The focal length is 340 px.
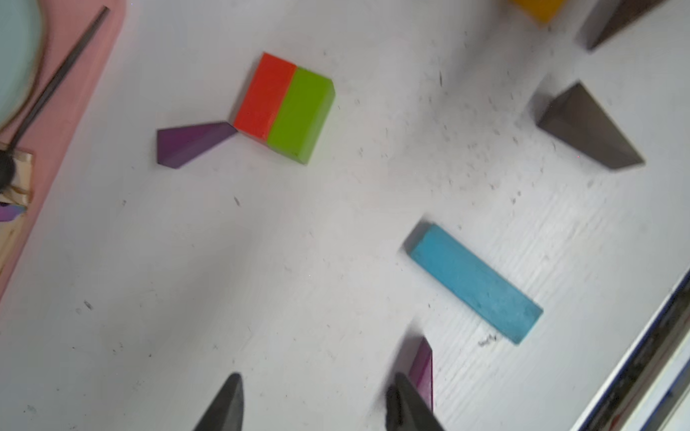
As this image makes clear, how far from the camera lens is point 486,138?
10.51 inches

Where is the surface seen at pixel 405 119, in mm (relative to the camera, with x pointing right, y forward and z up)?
(47, 271, 72)

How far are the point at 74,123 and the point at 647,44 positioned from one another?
1.546 ft

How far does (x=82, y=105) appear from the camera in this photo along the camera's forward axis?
0.28 m

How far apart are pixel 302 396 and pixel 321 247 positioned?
108 mm

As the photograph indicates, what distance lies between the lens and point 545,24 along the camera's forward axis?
10.55 inches

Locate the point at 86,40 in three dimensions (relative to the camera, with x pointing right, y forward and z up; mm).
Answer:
(-241, 284, 152)

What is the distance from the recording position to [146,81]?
0.936 ft

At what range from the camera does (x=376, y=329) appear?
0.27 m

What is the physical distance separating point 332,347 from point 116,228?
8.23 inches

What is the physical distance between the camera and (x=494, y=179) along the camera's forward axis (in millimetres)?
265

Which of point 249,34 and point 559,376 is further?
point 249,34

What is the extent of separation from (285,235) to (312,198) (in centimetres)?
3.6

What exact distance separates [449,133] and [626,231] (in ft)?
0.45

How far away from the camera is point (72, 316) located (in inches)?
11.01

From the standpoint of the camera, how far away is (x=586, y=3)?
267 millimetres

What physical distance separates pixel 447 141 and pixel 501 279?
0.10 metres

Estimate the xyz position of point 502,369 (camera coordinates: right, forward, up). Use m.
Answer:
(0.110, 0.260, -0.102)

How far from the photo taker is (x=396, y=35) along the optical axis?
0.899ft
